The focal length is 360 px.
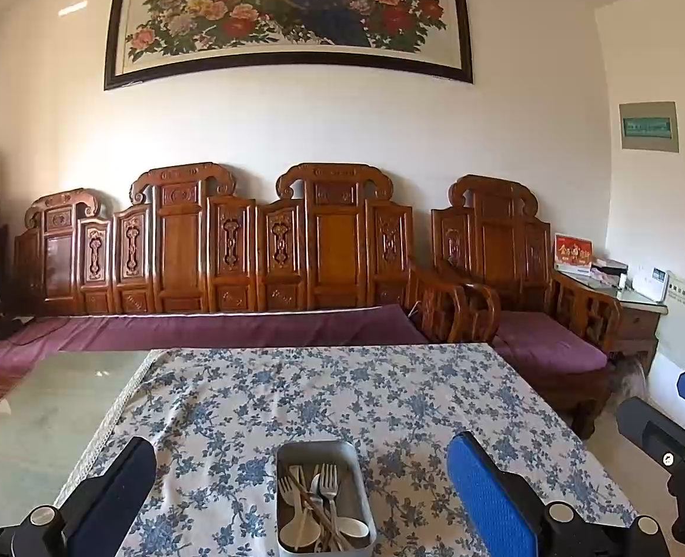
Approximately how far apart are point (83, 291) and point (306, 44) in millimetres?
1622

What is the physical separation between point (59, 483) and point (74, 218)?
5.024ft

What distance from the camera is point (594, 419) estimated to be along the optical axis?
127.1 cm

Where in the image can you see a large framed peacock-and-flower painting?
[288,10]

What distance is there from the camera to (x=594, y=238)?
1.832m

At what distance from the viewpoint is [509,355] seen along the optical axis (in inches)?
46.44

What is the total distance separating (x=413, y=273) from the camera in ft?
5.287

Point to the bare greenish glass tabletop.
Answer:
[27,431]

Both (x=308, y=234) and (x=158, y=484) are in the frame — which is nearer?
(x=158, y=484)

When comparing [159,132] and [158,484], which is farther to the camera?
[159,132]

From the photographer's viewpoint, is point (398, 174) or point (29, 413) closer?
point (29, 413)

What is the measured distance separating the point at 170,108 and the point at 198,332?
1.090m

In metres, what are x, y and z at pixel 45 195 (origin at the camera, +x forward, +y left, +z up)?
(1.444, 1.570, 0.537)

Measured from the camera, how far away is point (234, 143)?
155.8 centimetres

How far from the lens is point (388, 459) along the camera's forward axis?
565 millimetres

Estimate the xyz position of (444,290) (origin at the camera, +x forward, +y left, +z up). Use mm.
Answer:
(1207, -350, -34)

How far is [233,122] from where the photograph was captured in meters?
1.534

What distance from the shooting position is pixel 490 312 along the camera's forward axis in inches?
44.43

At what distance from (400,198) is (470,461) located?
1.682m
